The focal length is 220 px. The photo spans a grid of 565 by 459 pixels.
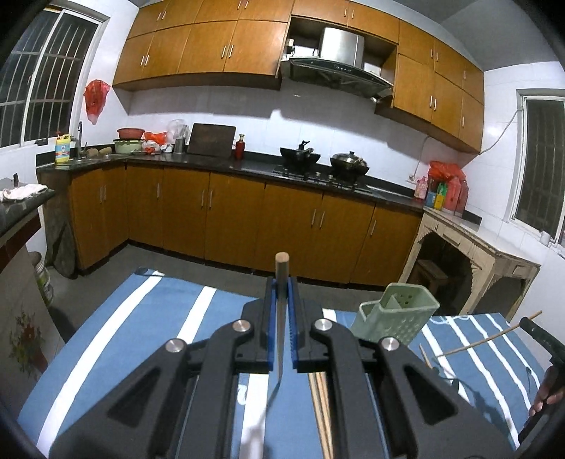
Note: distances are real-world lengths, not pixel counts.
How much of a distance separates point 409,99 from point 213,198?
67.73 inches

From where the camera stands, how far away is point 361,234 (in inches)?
58.51

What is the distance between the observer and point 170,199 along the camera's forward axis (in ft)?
4.713

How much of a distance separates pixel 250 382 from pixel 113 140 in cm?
229.4

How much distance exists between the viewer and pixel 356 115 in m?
1.700

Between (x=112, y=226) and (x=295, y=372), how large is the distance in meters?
1.730

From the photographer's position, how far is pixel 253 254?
158.0 centimetres

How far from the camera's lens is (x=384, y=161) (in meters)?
1.830

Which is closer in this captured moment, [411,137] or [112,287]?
[112,287]

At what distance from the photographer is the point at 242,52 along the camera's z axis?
1220 millimetres

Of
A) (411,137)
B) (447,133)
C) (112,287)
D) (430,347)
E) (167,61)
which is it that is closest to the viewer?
(430,347)

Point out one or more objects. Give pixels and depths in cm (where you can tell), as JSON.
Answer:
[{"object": "single wooden chopstick", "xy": [281, 268]}, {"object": "pale green perforated utensil holder", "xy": [394, 316], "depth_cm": 26.5}, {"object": "blue striped tablecloth", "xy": [148, 317], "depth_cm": 32.0}]

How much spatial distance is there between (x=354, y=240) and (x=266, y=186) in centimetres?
72.6

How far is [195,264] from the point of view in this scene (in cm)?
160.3

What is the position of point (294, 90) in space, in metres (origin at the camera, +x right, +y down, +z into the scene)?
(0.113, -1.248, 1.653)

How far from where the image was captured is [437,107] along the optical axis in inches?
50.00

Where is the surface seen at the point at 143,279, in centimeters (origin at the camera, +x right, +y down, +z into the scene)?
(-31.3, 11.1, 41.0)

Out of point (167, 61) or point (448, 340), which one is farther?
point (167, 61)
